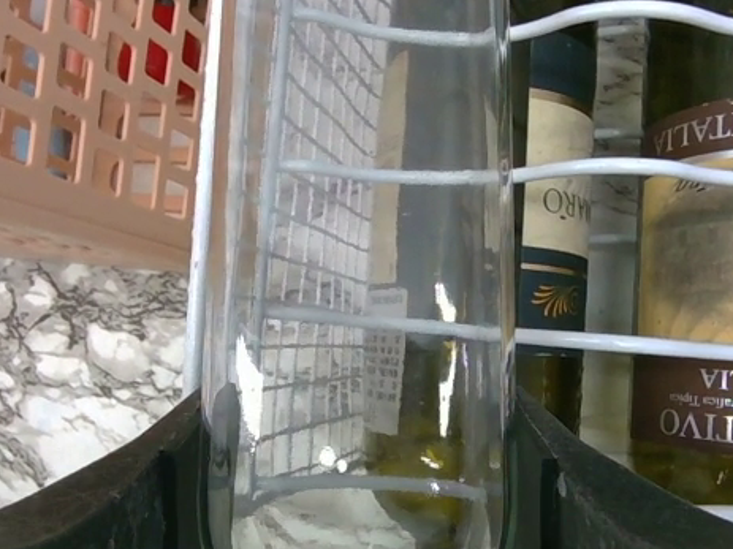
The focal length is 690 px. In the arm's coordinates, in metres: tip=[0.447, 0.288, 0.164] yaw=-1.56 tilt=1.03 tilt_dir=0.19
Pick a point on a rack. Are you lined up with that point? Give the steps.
Rack: at (312, 325)
Spot straight below the gripper: (369, 401)
Offset right in the picture ≈ 0.003 m
Offset up in the picture ≈ 0.012 m
Picture right, in the arm's axes = (cos(yaw), sin(yaw)) = (cos(-1.56), sin(-1.56)) = (0.011, -1.000)
Picture up, in the arm's axes = (-sin(yaw), cos(yaw)) = (1.000, 0.011)
Move = offset right × picture right + offset up × picture up = 0.003 × (0.011, -1.000) + 0.012 × (1.000, 0.011) = (0.012, -0.003) m
Target = tip + move = (0.447, 0.288) + (0.012, -0.003) = (0.459, 0.285) m
Distance to move = √(0.012² + (-0.003)²) = 0.012 m
Lined up (within 0.02 m)? 0.012 < 0.02, so yes
